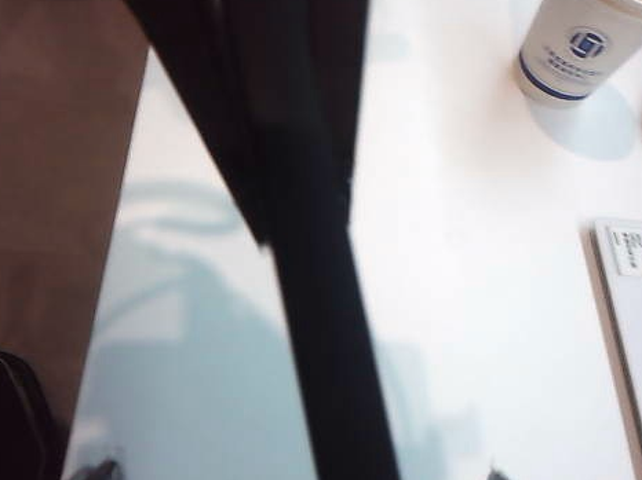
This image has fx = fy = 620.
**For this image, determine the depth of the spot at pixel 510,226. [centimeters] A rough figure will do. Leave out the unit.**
34

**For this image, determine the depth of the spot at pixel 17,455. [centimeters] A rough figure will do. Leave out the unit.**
88

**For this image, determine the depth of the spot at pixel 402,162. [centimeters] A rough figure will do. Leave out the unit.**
35

